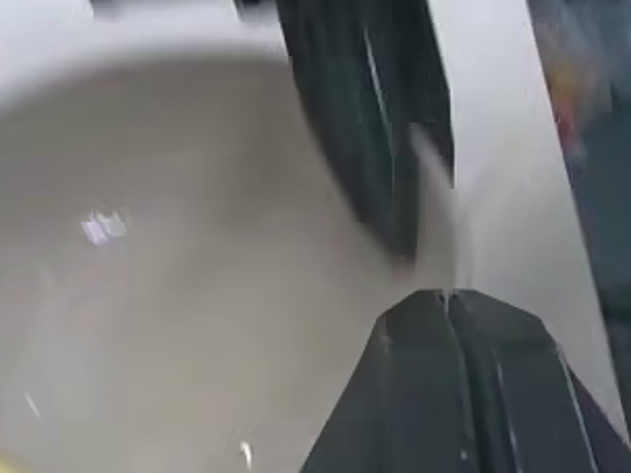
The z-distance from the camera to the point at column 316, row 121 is 8.1 inches.
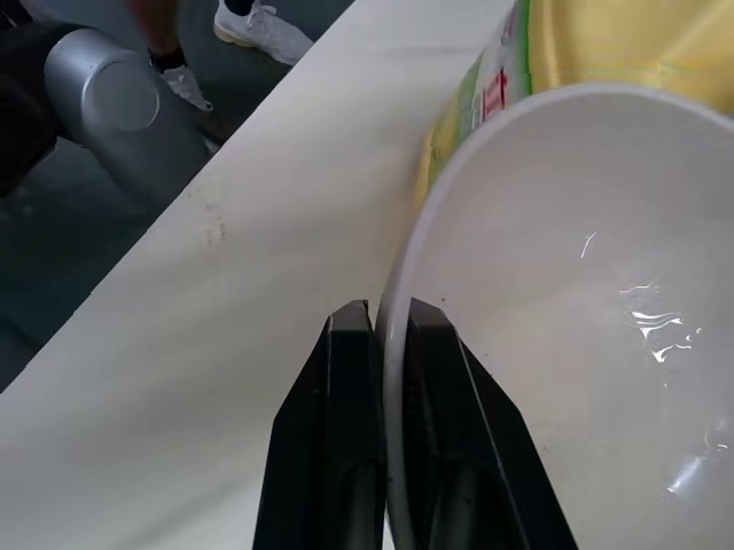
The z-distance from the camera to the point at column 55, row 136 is 15.6 inches.
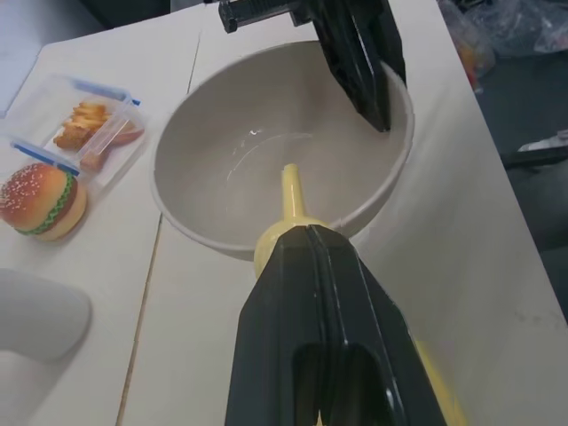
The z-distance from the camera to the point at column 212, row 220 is 7.6 inches.
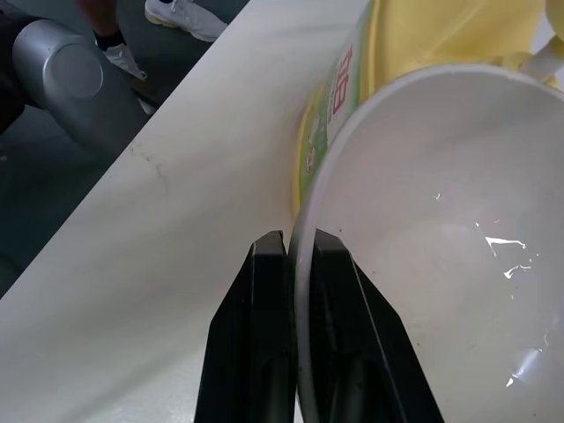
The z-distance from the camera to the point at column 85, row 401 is 8.8 inches.
